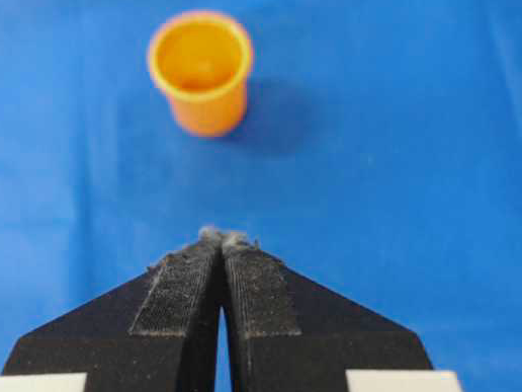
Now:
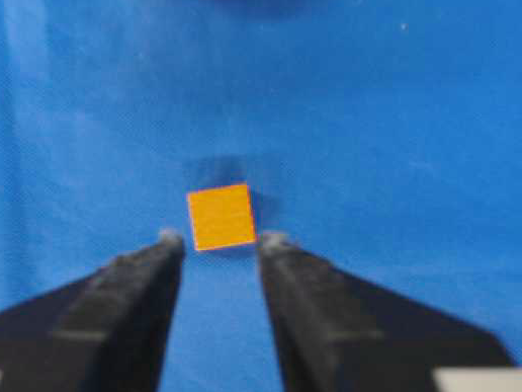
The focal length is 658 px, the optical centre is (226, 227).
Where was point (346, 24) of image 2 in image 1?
[333, 160]
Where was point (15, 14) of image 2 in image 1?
[96, 158]
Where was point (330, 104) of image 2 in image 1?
[323, 214]
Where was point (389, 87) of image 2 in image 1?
[367, 202]
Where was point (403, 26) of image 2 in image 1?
[374, 160]
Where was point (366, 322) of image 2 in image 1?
on the gripper
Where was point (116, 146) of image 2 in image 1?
[165, 246]
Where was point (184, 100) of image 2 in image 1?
[216, 213]
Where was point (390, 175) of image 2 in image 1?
[371, 264]
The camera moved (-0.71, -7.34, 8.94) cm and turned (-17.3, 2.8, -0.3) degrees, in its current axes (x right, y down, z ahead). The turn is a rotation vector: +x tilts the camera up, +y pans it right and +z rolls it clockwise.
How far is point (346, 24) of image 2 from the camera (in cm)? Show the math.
Same point in image 1: (333, 160)
Lens distortion: small
Corrected for the turn = (333, 160) rotated by (17.3, -2.8, 0.3) degrees = (308, -52)
Parallax in y = -52 - 24 = -76 px
Pixels from centre = -52 - 227 = -279 px
Depth = (focal length * move down - pixels from centre * move ahead) / parallax = (658 * (-7.34) - (-279) * 8.94) / (-76) = (-4829.72 - (-2494.26)) / (-76) = -2335.46 / (-76) = 30.7 cm
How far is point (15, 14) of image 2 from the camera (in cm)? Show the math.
Same point in image 1: (96, 158)
Lens distortion: small
Corrected for the turn = (96, 158) rotated by (17.3, -2.8, 0.3) degrees = (51, -59)
Parallax in y = -59 - 14 = -73 px
Pixels from centre = -59 - 227 = -286 px
Depth = (focal length * move down - pixels from centre * move ahead) / parallax = (658 * (-7.34) - (-286) * 8.94) / (-73) = (-4829.72 - (-2556.84)) / (-73) = -2272.88 / (-73) = 31.1 cm
